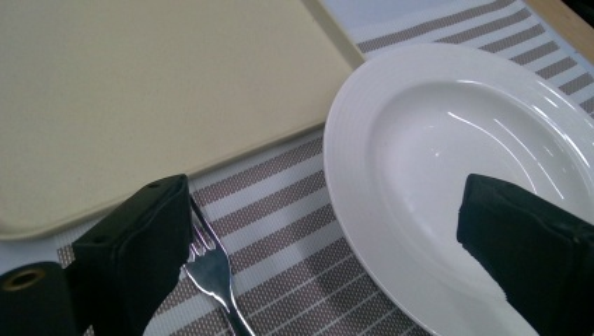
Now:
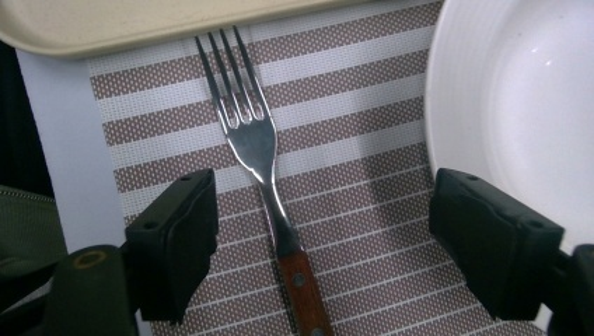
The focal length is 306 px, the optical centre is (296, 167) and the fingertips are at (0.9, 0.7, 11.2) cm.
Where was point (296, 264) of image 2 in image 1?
out of view
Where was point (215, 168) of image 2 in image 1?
[178, 302]
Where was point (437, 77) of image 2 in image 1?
[336, 183]
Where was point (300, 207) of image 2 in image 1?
[262, 318]
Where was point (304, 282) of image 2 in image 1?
out of view
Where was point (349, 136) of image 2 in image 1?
[289, 244]
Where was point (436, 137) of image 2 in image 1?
[349, 230]
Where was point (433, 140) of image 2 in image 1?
[347, 229]
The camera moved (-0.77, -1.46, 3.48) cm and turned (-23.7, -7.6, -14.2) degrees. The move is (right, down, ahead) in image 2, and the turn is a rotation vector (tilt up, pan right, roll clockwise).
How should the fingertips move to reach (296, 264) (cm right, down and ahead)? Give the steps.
Match in image 1: out of view, so can't triangulate
Depth ≈ 14.0 cm
Right of the camera = (x - centre x) * depth / focal length = (296 - 296) * 14.0 / 306 = 0.0 cm
Down from the camera = (y - centre y) * depth / focal length = (264 - 167) * 14.0 / 306 = 4.4 cm
Offset = (right, down, depth) - fingertips = (0.0, 4.4, 14.0) - (0.9, 0.7, 11.2) = (-0.9, 3.7, 2.8) cm
Between the fingers? no
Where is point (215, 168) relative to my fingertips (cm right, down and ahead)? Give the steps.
Match in image 1: (178, 302)
Lens distortion: small
Without the rotation = (178, 302) rotated by (23.7, 7.6, 14.2) degrees = (218, 142)
Parallax in y = 142 - 168 = -26 px
Pixels from centre = 142 - 167 = -25 px
Depth = (focal length * move down - pixels from centre * move ahead) / parallax = (306 * (-1.46) - (-25) * 3.48) / (-26) = (-446.76 - (-87)) / (-26) = -359.76 / (-26) = 13.8 cm
Right of the camera = (x - centre x) * depth / focal length = (215 - 296) * 13.8 / 306 = -3.7 cm
Down from the camera = (y - centre y) * depth / focal length = (168 - 167) * 13.8 / 306 = 0.0 cm
Offset = (right, down, depth) - fingertips = (-3.7, 0.0, 13.8) - (0.9, 0.7, 11.2) = (-4.6, -0.7, 2.6) cm
Between the fingers? no
